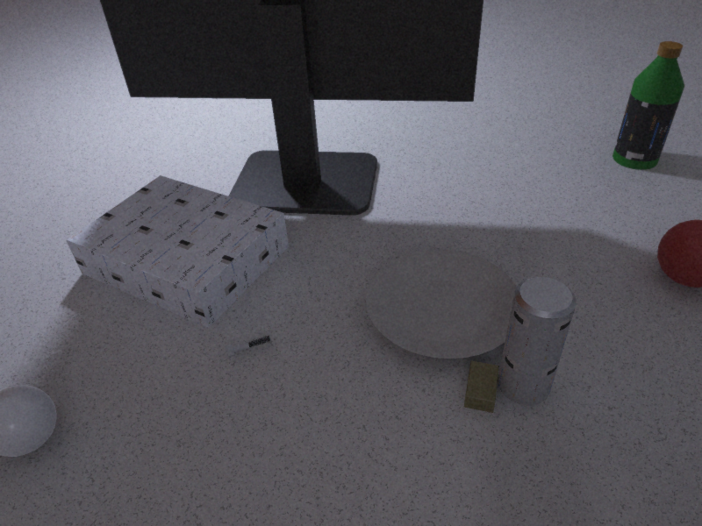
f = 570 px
The bottle seen at 650,110 is how far from the camera? Reply in plain English.
Answer: Looks like 32.9 in.
Depth to the ball seen at 25,419, please. Reply in plain English.
Answer: 20.7 in.
Tell me the distance from the camera to the block seen at 482,387. Reply in plain English.
Answer: Close to 22.6 in.
closest to cam between point 628,153 and the monitor seen at 298,73? Reply in plain English.
Answer: The monitor seen at 298,73.
Determine the additional camera distance of point 45,260 over point 619,331. Reply in plain English.
Answer: Around 5.8 in deeper.
